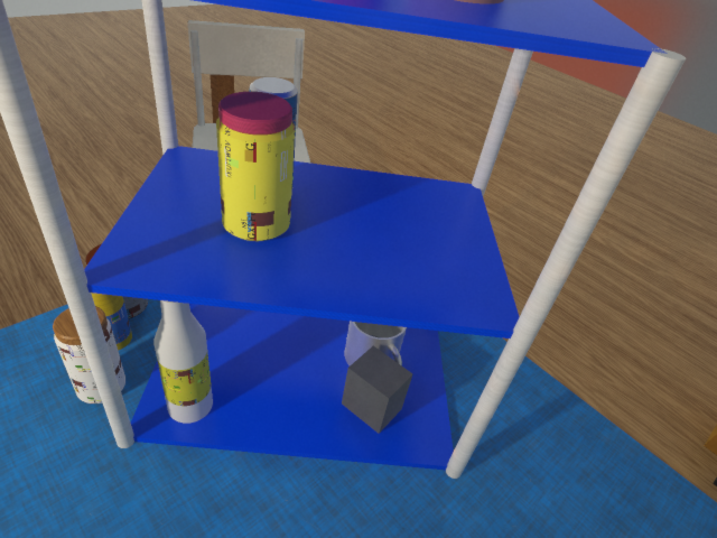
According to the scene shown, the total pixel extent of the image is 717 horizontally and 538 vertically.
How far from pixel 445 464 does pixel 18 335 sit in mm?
660

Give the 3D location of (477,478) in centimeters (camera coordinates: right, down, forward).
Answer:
(16.2, 28.4, 67.5)

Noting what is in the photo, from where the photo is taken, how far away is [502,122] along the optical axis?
0.642 m

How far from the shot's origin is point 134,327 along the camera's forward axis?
0.793m

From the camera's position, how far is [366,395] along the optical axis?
2.200 feet

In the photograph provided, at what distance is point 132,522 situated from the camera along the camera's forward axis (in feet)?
1.894

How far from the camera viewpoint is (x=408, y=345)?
0.826 metres

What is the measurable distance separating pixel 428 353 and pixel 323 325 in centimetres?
18.1

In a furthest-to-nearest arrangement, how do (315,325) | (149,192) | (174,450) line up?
(315,325) > (174,450) > (149,192)

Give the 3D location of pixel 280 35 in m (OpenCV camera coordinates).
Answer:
(-0.292, -0.875, 1.859)

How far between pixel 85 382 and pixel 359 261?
0.402m

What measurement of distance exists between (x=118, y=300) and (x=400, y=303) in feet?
1.438

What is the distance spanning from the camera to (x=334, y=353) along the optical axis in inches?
31.23

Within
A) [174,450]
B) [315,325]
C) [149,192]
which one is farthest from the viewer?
[315,325]

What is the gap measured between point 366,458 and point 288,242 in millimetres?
316

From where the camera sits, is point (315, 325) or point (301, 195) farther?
point (315, 325)

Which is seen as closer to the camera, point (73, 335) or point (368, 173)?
point (73, 335)

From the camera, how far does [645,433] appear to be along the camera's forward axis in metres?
1.715

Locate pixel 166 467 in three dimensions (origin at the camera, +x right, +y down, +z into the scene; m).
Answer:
(-0.244, 0.253, 0.631)

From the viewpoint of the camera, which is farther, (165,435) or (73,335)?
(165,435)

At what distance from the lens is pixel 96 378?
547 mm

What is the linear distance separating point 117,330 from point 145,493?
0.244 meters

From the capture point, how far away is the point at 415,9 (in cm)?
32.4
